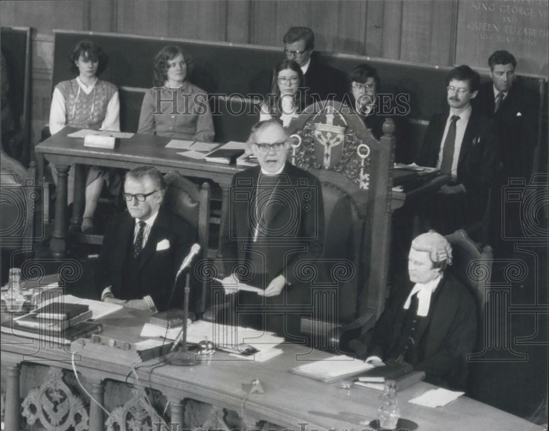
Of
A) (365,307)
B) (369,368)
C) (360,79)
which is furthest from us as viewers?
(360,79)

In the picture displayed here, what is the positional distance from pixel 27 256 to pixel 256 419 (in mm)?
3911

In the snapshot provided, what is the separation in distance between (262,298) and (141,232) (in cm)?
66

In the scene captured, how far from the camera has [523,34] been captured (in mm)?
9445

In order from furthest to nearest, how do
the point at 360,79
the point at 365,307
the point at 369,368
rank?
the point at 360,79 → the point at 365,307 → the point at 369,368

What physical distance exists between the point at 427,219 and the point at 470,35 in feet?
3.28

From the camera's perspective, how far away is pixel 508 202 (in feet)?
32.2

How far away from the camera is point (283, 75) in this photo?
10.4 metres

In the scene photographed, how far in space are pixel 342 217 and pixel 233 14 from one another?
2.75 m

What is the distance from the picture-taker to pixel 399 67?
11.0 meters

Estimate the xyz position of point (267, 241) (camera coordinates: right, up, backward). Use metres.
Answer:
(-0.03, -0.12, -8.98)

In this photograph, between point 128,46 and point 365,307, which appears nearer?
point 365,307

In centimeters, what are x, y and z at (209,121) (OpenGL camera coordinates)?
(-37, 54, -1084)

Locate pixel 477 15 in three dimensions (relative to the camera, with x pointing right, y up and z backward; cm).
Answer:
(103, 102, -970)

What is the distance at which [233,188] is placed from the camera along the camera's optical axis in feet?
30.2

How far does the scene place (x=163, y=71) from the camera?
10.7m

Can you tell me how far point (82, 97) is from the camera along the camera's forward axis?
1058cm

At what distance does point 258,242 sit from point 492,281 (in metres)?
1.52

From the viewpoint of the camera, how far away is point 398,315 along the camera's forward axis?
7.79 meters

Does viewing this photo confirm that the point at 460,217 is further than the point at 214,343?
Yes

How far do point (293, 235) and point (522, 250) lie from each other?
149 centimetres

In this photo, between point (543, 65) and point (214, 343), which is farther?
point (543, 65)

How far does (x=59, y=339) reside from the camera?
7.14 meters
